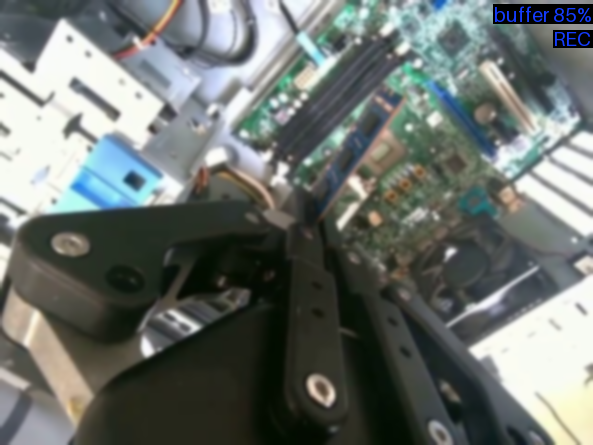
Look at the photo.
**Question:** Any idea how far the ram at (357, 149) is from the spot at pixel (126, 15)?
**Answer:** roughly 24.9 cm

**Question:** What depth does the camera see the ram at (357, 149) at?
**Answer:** roughly 13.6 cm

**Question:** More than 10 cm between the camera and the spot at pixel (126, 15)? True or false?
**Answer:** true

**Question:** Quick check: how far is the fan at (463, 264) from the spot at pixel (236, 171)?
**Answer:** roughly 23.9 cm

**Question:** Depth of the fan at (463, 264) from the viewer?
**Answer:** roughly 32.5 cm

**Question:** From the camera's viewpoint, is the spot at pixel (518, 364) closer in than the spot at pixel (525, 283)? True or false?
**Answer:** false

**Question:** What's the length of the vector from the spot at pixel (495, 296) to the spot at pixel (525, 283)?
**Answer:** roughly 2.5 cm

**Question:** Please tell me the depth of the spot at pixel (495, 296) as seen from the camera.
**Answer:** roughly 28.3 cm

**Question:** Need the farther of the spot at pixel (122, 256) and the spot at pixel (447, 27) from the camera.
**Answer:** the spot at pixel (447, 27)

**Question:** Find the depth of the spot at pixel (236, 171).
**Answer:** roughly 38.7 cm

